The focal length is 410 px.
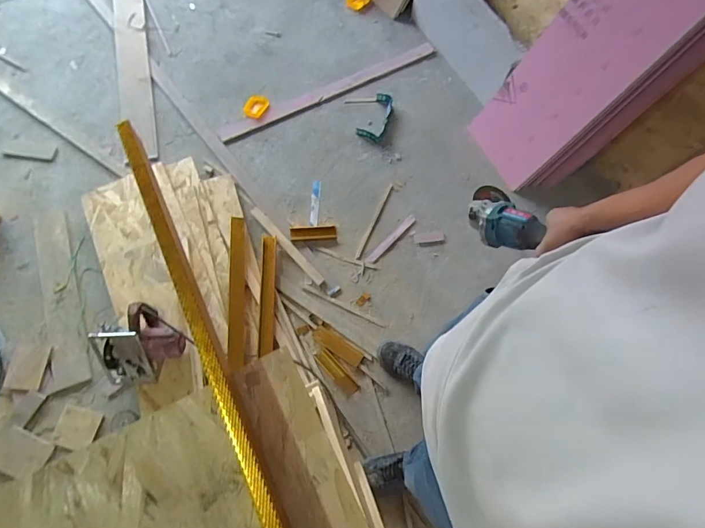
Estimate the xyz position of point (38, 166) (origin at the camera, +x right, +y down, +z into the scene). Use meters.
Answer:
(-1.225, -0.379, 1.558)

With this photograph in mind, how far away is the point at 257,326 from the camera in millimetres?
1329

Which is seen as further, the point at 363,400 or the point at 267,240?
the point at 267,240

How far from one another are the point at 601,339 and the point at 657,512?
79 mm

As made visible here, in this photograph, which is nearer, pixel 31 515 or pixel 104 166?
pixel 31 515

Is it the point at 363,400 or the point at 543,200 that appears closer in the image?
the point at 363,400

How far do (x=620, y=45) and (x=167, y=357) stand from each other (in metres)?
1.574

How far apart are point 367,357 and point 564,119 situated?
3.319 ft

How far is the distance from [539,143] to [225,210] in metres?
1.123

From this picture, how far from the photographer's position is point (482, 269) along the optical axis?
54.26 inches

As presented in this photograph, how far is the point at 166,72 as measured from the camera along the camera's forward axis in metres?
1.728

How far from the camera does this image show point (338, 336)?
4.366 feet

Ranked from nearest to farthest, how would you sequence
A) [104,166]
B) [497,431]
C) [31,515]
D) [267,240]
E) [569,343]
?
[569,343]
[497,431]
[31,515]
[267,240]
[104,166]

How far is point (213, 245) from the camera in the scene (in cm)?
140.4

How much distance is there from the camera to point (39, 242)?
4.743 ft

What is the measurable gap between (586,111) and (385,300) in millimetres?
869

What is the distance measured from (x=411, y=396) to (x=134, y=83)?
1692 millimetres

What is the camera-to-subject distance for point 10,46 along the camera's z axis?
1813mm

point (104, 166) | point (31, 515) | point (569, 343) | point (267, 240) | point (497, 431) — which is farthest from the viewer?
point (104, 166)

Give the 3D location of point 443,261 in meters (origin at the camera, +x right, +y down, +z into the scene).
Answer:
(0.321, -0.010, 1.443)

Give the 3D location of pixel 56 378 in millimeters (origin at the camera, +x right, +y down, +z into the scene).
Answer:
(-923, 358, 1245)

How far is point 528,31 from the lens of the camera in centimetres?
162.1

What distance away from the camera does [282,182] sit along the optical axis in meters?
1.558
